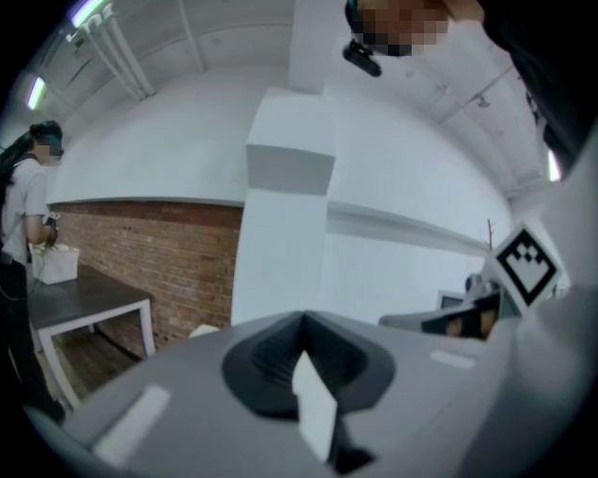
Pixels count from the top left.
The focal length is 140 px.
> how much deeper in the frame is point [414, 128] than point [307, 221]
The distance from the camera to point [414, 128] minus the distance to point [307, 221] comes out to 35.3 centimetres.
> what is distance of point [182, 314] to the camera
The distance between the lens and point [182, 314] is 72.7 centimetres.
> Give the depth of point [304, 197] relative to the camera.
Relative to the camera, point [304, 197] sits at a depth of 70.7 centimetres.
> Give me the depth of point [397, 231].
The camera sees point [397, 231] at a depth of 94.4 centimetres.
